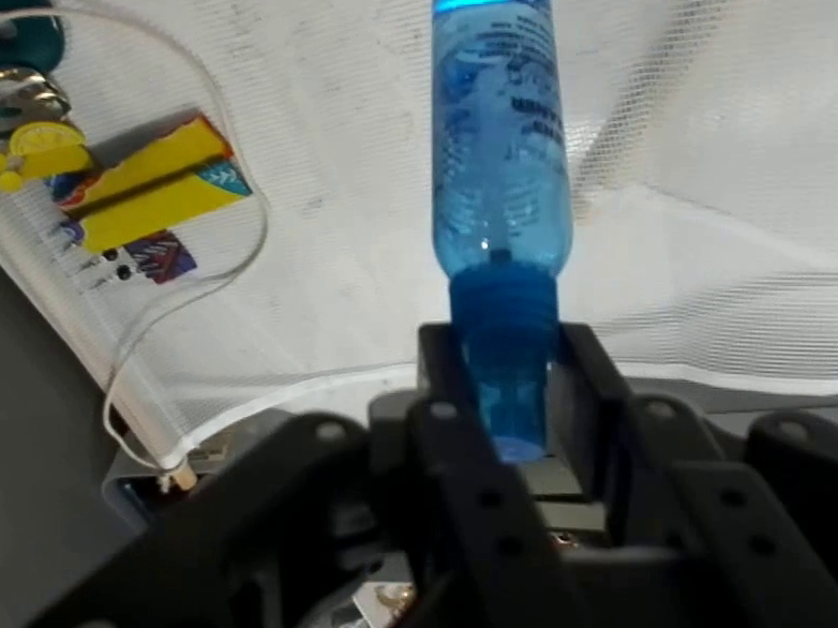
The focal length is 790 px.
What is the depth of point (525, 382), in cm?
15.7
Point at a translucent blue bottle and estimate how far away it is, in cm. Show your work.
Location: (504, 208)
Edges: (433, 208), (570, 208)
Size in pixels = 570 - 433 = 137 px
Physical size: about 3.0 cm
Depth = focal length * physical size / size in pixels = 790 * 3.0 / 137 = 17.3 cm
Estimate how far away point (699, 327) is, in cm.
38.6
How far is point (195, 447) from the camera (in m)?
0.479
